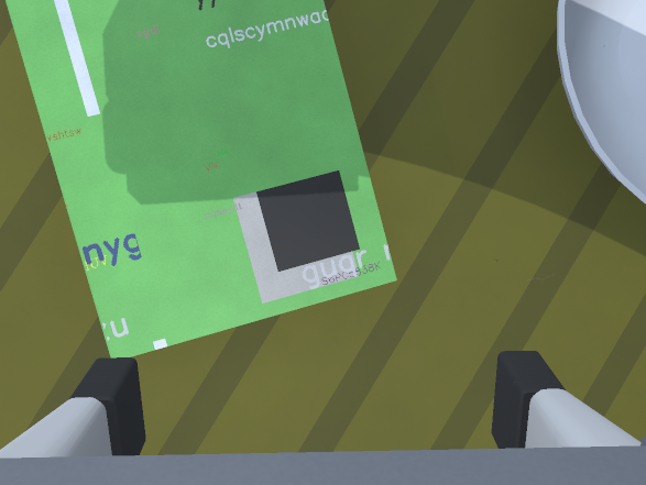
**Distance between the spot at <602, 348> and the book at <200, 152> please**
23.1 cm

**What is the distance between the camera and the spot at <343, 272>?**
28.0 cm

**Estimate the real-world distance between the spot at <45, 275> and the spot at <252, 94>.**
13.0 cm

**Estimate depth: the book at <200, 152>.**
27.1 cm

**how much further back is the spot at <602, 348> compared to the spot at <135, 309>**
6.5 cm

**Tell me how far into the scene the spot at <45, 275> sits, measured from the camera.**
29.7 cm

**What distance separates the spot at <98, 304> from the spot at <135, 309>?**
1.6 cm

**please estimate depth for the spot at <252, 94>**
27.3 cm

